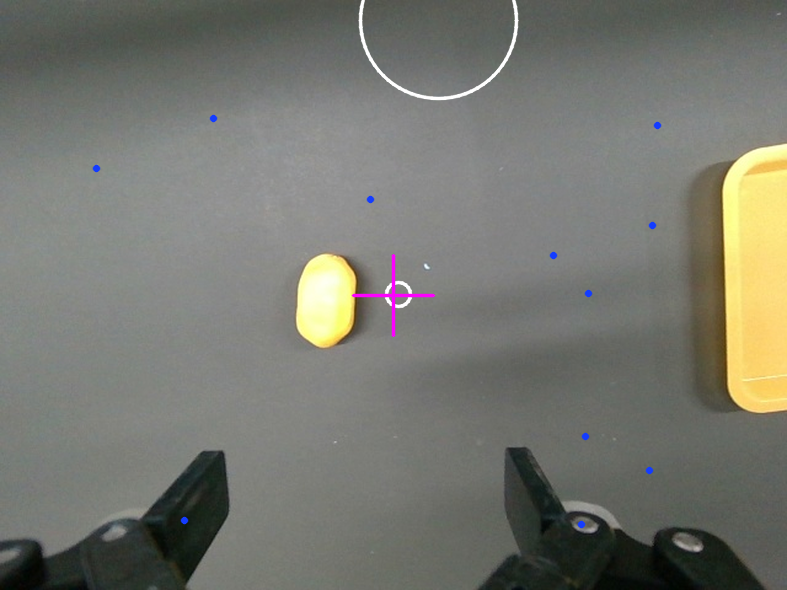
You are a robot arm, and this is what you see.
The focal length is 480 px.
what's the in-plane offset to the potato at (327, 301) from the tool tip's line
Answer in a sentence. Adjust 57 millimeters left and 35 millimeters up.
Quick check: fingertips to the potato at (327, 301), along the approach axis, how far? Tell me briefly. The potato at (327, 301): 298 millimeters.
